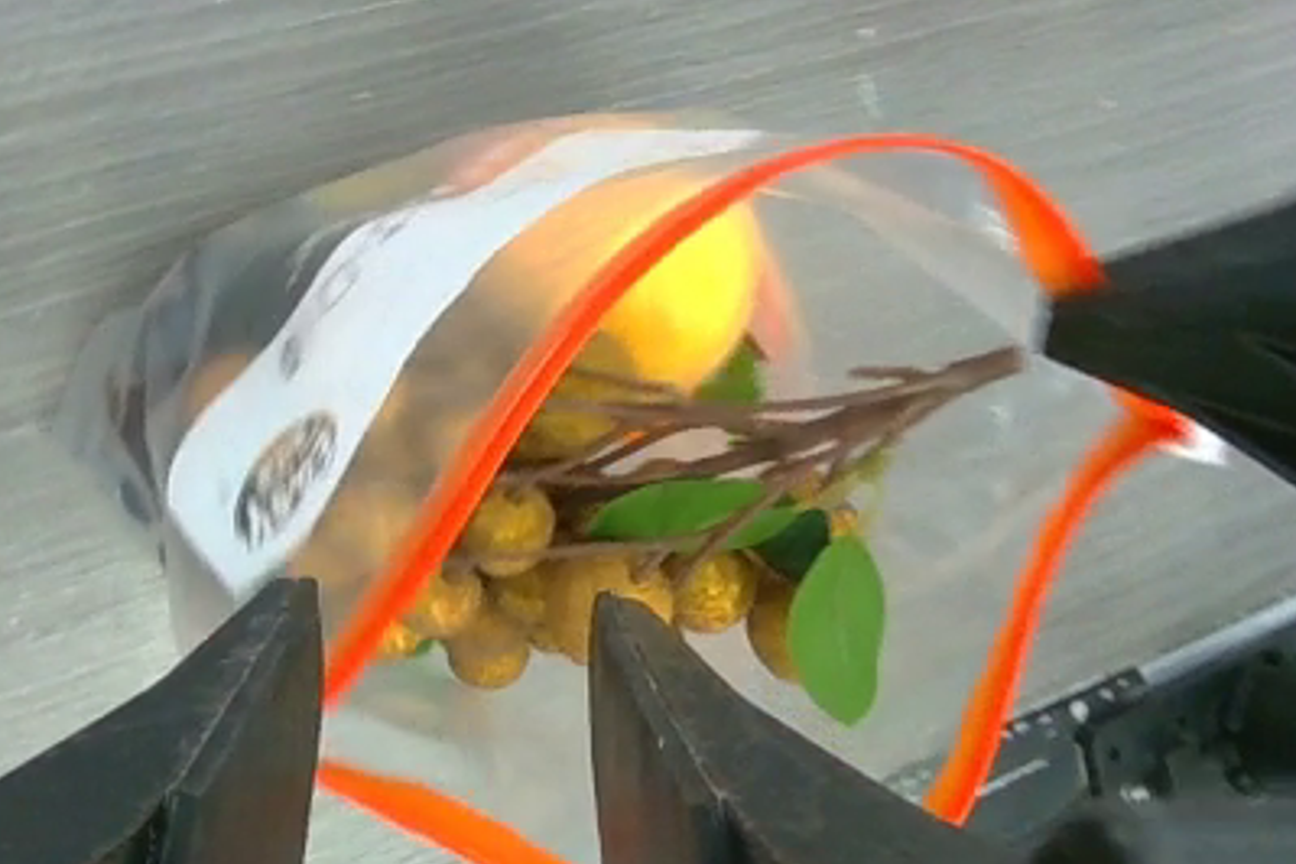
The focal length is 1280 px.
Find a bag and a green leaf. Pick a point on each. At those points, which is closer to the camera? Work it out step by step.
Bag: pixel (586, 326), depth: about 19.3 cm
Green leaf: pixel (839, 605), depth: about 27.5 cm
Comparison: 19.3 < 27.5
Closer: bag
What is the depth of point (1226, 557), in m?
0.577
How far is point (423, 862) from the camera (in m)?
0.451
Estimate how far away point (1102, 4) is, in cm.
53.8
